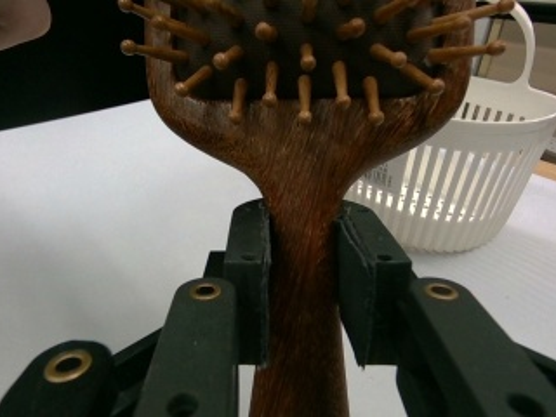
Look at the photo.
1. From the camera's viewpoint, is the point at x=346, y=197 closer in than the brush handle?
No
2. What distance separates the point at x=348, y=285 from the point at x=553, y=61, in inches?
~56.7 in
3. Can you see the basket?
Yes
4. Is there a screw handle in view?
No
